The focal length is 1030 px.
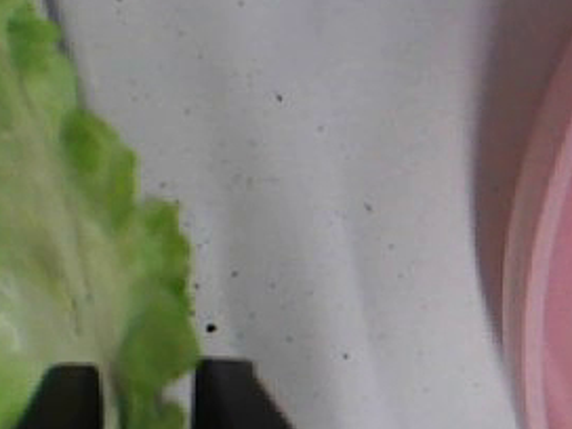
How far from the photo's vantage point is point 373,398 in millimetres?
208

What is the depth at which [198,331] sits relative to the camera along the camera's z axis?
19.7cm

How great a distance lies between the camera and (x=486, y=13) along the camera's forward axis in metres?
0.18

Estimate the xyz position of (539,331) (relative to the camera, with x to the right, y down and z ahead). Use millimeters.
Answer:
(39, 18, 173)

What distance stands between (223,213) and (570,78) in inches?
2.44

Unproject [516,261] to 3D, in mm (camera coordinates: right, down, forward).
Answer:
(36, 7, 172)

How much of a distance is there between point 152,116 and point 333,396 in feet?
0.22

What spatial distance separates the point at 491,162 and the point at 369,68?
2.9cm

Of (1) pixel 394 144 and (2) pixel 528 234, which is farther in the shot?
(1) pixel 394 144

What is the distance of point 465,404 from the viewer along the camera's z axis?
0.21m

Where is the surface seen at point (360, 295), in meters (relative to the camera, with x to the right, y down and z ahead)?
(0.014, 0.015, 0.200)

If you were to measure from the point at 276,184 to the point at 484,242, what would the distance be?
4.1cm

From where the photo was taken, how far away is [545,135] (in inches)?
6.77

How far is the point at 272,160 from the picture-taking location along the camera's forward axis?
187 mm

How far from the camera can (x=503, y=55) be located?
18.8 cm

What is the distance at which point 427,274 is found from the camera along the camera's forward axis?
0.658 feet

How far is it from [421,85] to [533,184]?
30mm

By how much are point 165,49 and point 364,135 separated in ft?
0.13

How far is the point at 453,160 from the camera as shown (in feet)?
0.63
